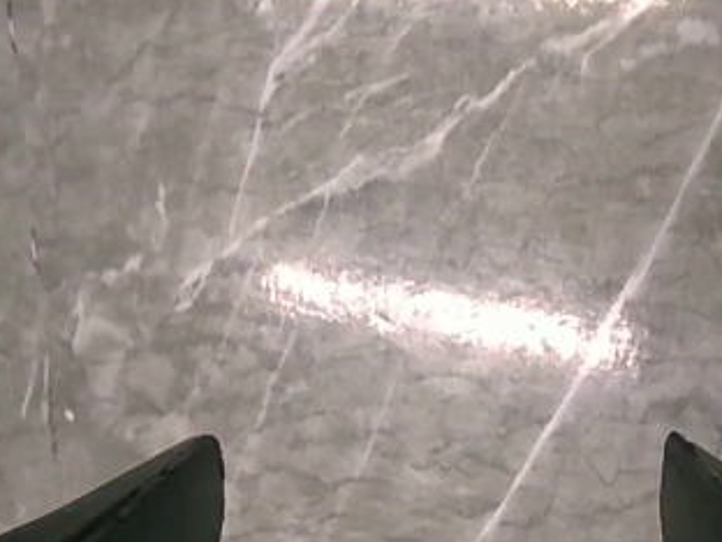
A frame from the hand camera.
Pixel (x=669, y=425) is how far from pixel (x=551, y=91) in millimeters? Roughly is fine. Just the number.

83

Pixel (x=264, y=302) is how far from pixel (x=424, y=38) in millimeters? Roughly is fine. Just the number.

87

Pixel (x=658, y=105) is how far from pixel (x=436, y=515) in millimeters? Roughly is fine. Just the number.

124

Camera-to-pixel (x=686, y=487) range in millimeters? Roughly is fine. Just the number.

123

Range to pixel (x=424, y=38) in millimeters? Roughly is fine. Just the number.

219

